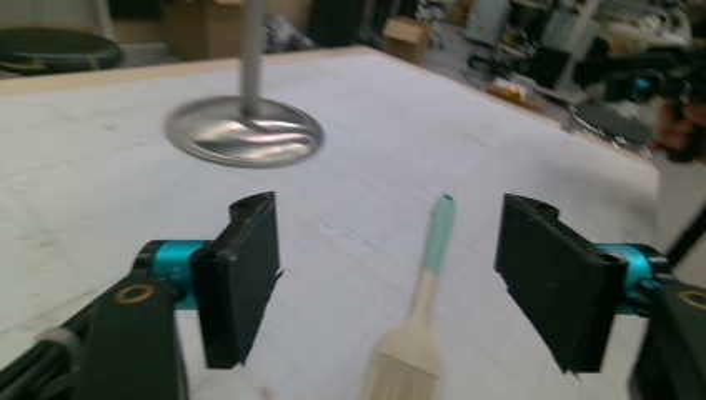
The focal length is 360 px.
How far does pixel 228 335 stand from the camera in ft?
0.234

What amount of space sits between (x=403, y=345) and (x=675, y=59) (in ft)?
1.178

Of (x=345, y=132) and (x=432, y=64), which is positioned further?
(x=432, y=64)

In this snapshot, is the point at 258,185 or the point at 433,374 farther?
the point at 258,185

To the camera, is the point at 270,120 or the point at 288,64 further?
the point at 288,64

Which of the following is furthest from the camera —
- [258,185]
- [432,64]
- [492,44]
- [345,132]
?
[492,44]

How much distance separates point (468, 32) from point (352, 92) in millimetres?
4124

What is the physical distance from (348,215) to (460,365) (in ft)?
0.423

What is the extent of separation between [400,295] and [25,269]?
204mm

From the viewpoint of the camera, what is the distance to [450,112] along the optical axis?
0.514 m

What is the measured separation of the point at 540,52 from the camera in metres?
3.142

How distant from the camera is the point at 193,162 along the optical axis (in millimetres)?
293

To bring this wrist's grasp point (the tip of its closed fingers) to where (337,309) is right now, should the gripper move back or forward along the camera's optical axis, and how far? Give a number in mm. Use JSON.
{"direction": "forward", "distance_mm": 91}

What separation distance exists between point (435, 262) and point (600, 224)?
7.86 inches

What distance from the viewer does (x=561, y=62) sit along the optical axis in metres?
3.074

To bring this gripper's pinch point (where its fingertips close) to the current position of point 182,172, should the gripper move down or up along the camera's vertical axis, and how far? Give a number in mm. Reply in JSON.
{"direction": "up", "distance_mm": 29}

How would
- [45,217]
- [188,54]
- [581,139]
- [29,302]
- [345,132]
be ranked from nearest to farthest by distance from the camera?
[29,302]
[45,217]
[345,132]
[581,139]
[188,54]

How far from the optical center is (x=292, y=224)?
255 millimetres

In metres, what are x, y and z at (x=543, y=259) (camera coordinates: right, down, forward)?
(0.044, 0.014, 0.083)

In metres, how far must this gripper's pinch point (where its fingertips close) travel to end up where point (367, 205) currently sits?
0.177

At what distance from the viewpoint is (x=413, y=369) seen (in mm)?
184

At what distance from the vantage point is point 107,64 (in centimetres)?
98.8

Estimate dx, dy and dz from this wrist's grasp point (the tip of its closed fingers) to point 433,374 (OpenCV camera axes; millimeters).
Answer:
(31, 81, 70)

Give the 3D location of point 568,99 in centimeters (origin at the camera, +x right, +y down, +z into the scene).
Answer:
(189.5, -88.8, 316.2)

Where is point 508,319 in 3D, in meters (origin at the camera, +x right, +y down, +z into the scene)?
(0.096, 0.074, 0.223)

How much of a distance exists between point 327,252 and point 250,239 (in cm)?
16.3

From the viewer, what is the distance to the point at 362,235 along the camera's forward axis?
26.0 cm
